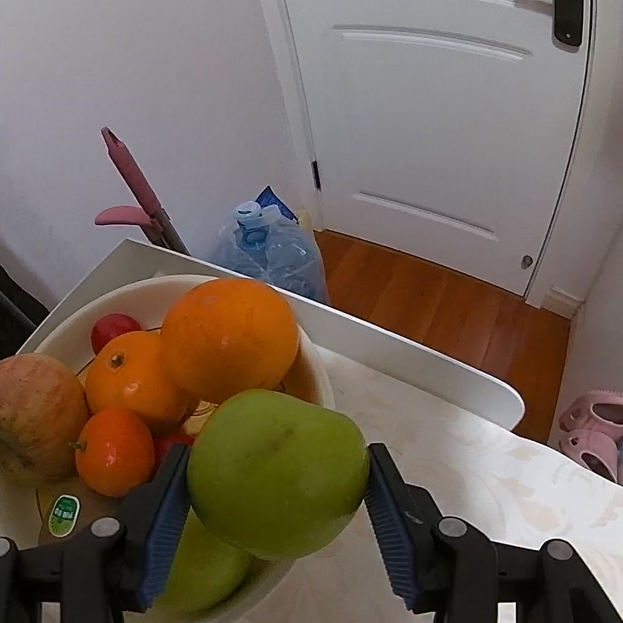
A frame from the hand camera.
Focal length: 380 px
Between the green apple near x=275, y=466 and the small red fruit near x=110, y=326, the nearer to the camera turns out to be the green apple.
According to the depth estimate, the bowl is 0.221 m from the camera.
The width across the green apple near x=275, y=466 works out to 0.048 m.
